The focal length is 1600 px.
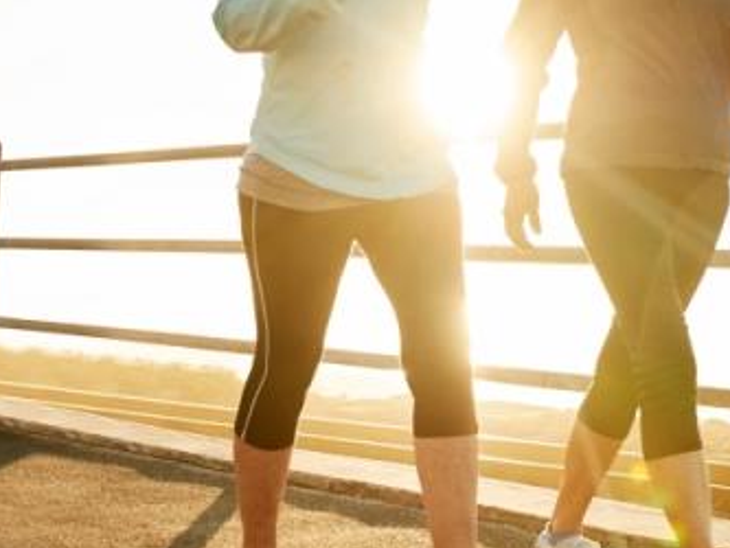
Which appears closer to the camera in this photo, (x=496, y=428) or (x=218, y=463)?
(x=218, y=463)

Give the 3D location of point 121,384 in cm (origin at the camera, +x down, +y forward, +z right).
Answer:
(172, 2599, -379)

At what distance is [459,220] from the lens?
324 centimetres

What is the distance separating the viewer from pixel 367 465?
5338mm

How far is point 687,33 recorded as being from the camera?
327 centimetres

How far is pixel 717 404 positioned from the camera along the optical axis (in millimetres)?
4198

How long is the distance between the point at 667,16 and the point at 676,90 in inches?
6.5

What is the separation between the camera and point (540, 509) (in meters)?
4.35

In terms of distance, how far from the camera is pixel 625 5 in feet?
10.8

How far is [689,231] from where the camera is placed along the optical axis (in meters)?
3.29

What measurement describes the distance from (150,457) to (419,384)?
2.74m

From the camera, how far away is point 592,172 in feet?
10.9

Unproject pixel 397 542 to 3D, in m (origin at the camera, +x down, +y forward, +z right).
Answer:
(0.68, 4.17, 0.09)

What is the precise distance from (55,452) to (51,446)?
0.20 m

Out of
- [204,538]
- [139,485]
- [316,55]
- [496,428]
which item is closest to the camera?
[316,55]

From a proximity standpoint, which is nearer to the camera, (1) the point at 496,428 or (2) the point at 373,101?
(2) the point at 373,101

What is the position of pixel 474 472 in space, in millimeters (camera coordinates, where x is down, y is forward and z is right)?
(392, 3202, 219)

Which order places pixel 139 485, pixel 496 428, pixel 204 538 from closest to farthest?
pixel 204 538, pixel 139 485, pixel 496 428

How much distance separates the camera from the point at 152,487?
5161 millimetres

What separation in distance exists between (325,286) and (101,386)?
2229 cm

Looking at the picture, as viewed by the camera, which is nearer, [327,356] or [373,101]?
[373,101]

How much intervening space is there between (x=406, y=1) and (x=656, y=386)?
0.91 meters

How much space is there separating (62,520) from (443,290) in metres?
1.84
